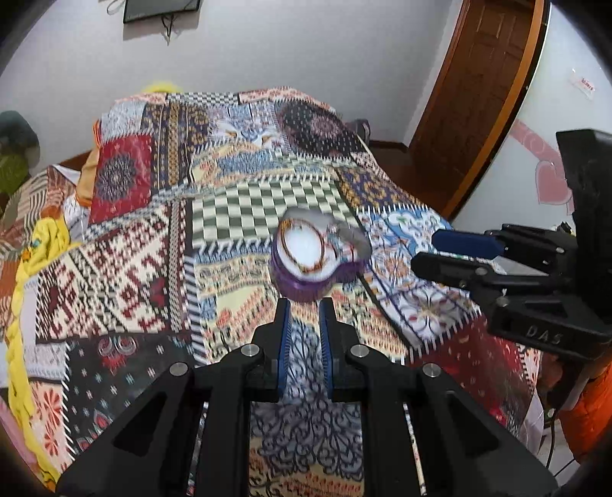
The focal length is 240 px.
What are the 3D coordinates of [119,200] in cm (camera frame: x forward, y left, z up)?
(36.8, 38.9, 9.7)

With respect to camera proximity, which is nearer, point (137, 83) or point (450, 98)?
point (137, 83)

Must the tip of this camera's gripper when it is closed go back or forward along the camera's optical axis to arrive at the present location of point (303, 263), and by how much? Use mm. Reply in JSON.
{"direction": "forward", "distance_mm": 80}

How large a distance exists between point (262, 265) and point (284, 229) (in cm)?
4.0

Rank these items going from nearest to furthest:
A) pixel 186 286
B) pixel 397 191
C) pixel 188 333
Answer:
pixel 188 333 → pixel 186 286 → pixel 397 191

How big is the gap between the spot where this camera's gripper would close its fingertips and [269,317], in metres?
0.069

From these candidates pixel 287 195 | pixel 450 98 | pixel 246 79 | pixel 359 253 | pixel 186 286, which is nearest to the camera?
pixel 186 286

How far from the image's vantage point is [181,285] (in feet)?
0.650

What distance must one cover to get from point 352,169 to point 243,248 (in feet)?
0.853

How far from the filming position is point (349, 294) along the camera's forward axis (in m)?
0.224

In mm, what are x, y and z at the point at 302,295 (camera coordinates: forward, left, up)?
(200, 4, -42)

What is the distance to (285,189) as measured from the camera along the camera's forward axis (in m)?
0.308

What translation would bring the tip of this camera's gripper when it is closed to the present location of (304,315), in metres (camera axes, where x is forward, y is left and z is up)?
(0.066, 0.002, -0.025)

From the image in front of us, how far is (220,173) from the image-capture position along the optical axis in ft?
1.321

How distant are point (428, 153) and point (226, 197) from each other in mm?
2028

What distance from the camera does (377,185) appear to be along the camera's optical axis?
1.290 feet

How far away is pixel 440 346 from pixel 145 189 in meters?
0.549

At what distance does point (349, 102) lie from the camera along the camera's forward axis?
1.479 metres

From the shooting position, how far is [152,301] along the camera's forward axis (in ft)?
0.600

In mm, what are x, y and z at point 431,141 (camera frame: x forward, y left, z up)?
(1680, -1078, 910)

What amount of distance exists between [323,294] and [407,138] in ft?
7.406

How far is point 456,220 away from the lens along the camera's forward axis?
1.152m

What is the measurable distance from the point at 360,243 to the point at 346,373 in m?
0.180

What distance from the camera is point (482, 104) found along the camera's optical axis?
3.666 feet

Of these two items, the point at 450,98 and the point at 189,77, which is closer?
the point at 189,77

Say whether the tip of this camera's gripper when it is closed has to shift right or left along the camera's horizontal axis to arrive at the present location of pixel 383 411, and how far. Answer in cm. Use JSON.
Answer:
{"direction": "right", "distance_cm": 2.1}

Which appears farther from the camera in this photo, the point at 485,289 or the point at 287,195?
the point at 287,195
